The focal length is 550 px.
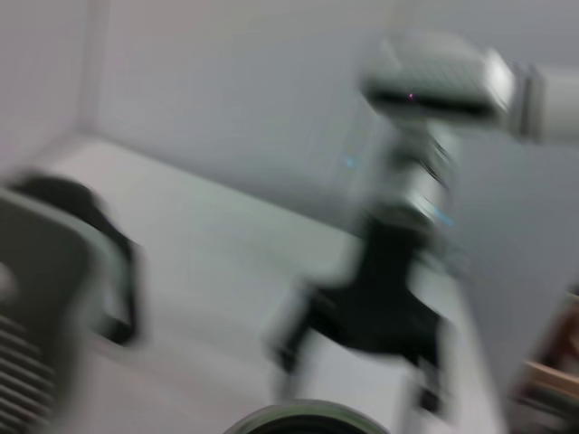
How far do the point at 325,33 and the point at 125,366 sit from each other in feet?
1.711

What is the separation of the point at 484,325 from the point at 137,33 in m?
0.720

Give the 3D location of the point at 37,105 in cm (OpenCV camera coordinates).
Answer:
(-32.9, -15.5, 74.4)

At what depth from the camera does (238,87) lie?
81.3 centimetres

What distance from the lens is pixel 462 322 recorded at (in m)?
0.732

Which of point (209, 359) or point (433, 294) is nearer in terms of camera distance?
point (209, 359)

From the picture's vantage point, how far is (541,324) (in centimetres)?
92.5

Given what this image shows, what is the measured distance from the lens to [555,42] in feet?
2.405

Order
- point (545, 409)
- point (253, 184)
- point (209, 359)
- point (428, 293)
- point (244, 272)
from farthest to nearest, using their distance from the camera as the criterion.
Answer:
point (545, 409) > point (253, 184) > point (428, 293) > point (244, 272) > point (209, 359)

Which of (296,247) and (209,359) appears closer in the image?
(209,359)

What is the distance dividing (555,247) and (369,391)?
1.549 feet

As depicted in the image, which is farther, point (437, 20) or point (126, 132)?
point (126, 132)

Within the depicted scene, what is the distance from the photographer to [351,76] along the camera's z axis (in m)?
0.790

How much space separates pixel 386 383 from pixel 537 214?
41.9cm

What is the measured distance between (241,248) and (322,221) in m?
0.202

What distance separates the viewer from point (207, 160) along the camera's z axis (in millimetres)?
876

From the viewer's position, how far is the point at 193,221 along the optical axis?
716mm

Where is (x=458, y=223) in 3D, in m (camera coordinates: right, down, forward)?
(0.268, 0.005, 0.852)

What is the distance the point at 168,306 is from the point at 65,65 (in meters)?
0.431

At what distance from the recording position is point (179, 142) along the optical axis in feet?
2.840

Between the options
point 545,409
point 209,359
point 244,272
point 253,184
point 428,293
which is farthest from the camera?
point 545,409

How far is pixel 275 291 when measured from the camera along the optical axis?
0.640 m

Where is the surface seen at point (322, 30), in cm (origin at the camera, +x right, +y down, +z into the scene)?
(5.3, -26.4, 76.5)
